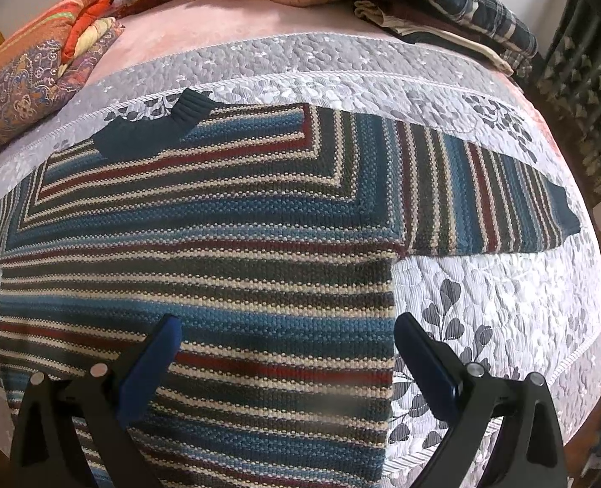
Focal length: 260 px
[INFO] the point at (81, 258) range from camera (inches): 8.1
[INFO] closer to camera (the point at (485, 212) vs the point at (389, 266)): point at (389, 266)
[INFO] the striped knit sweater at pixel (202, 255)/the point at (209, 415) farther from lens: striped knit sweater at pixel (202, 255)
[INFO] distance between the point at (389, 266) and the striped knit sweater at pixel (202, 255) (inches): 6.1
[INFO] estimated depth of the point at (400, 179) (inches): 9.4
